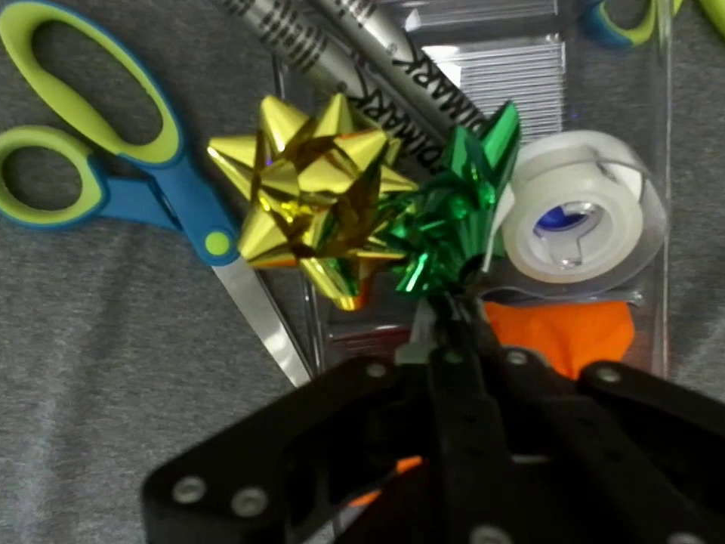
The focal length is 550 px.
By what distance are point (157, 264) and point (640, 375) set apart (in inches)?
7.58

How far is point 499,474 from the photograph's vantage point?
0.270 feet

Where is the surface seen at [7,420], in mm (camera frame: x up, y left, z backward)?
(-67, 160, -248)

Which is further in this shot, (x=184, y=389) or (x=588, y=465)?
(x=184, y=389)

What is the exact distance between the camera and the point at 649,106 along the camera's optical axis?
0.791 feet

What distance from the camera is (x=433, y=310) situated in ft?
0.520

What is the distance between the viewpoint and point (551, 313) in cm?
17.9

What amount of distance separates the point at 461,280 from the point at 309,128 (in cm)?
5.8

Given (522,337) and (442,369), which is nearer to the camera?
(442,369)

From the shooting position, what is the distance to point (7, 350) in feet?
0.793

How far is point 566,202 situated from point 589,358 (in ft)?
0.168

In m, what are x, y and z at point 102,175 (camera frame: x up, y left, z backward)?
(0.038, 0.104, -0.221)

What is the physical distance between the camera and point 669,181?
251mm

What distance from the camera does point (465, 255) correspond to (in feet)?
0.490

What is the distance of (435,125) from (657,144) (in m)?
0.122

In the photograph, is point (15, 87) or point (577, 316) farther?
point (15, 87)

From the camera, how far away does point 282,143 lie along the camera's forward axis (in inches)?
5.79
